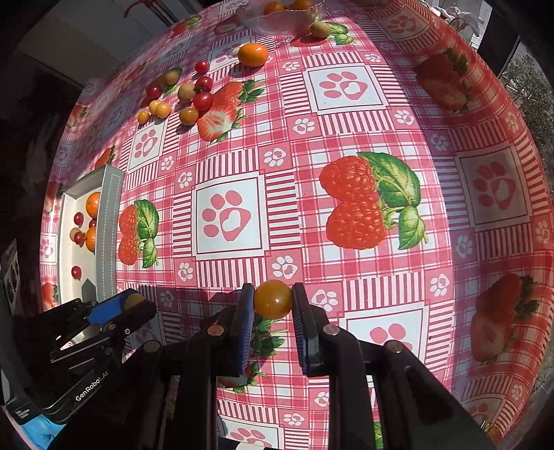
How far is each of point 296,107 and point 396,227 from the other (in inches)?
5.68

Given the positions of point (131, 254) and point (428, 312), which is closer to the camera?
point (428, 312)

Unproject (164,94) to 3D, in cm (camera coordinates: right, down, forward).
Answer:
(-16.4, -21.8, 24.4)

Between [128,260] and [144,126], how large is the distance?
0.196 m

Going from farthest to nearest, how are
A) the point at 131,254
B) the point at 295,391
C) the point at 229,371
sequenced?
the point at 131,254 → the point at 295,391 → the point at 229,371

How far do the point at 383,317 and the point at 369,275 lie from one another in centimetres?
3.7

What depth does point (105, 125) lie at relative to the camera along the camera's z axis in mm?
297

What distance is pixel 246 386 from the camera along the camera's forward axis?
6.44 inches

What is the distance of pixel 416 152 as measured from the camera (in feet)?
0.474

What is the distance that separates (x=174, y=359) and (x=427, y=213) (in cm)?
19.0

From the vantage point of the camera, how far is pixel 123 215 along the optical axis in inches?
9.26

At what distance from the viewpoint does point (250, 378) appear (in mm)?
164

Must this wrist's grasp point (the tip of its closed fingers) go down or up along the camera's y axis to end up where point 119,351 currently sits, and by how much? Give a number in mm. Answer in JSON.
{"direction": "down", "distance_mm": 47}

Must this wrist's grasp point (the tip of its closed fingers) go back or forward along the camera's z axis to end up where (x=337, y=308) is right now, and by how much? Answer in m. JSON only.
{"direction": "forward", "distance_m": 0.024}

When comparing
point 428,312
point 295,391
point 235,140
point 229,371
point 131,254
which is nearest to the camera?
point 229,371

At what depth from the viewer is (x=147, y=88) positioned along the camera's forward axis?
0.869ft

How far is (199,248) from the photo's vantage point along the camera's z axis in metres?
0.192

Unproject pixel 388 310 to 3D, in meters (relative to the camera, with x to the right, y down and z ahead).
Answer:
(0.092, 0.058, 0.142)

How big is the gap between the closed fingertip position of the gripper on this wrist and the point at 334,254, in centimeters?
6.0

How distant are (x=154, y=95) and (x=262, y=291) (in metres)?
0.327

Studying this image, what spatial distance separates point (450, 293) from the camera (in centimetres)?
12.6

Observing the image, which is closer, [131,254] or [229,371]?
[229,371]

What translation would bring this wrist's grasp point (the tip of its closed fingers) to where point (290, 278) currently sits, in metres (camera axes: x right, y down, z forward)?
(0.014, -0.003, 0.038)

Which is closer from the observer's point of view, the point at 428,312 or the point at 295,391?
the point at 428,312

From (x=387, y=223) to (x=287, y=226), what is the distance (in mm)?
81

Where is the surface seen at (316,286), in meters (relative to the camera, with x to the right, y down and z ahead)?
(0.035, 0.039, 0.160)

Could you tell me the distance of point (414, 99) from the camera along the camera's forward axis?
0.145 m
